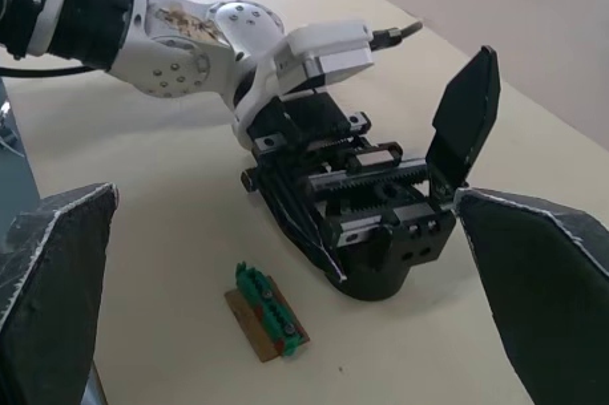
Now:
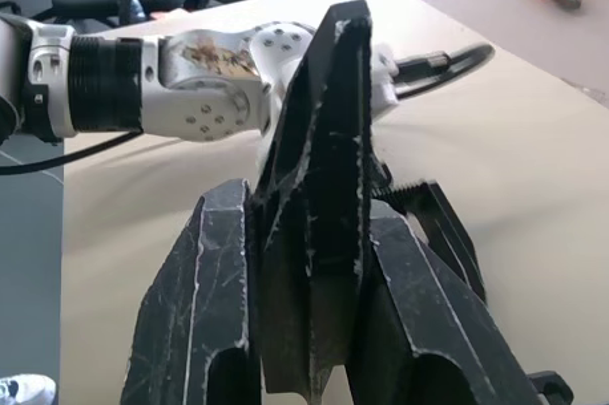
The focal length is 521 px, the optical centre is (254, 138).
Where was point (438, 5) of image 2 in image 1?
out of view
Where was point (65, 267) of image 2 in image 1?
[25, 124]
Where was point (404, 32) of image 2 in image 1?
out of view
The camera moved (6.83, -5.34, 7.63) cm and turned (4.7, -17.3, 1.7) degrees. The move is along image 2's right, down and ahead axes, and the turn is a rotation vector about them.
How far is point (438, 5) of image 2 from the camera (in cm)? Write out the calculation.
Match in image 1: out of view, so can't triangulate
Estimated depth ≈ 57.1 cm
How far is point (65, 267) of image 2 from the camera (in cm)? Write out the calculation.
Match in image 1: (25, 124)
Lens distortion: small
Corrected for the turn = (25, 124) rotated by (-4.7, 17.3, -1.7) degrees = (195, 171)
Parallax in x = 195 − 65 = 130 px
Pixels from centre = 195 − 254 = -59 px
Depth = (focal length × move right − pixels from centre × move ahead) ÷ parallax = (521 × 6.83 − (-59) × 7.63) ÷ 130 = (3558.43 − (-450.17)) ÷ 130 = 4008.6 ÷ 130 = 30.8 cm
